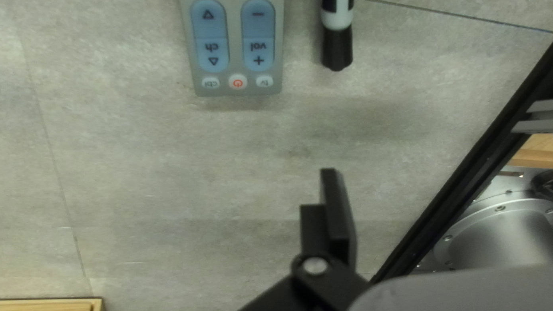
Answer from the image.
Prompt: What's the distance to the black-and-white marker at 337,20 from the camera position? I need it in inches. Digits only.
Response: 8.4

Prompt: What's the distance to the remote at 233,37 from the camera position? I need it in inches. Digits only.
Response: 8.3

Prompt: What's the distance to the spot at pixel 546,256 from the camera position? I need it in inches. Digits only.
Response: 13.7

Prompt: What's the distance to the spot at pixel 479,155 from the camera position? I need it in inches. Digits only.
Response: 12.4

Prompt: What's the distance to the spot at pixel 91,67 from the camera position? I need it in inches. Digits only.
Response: 9.6

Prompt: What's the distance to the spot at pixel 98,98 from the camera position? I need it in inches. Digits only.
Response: 10.2

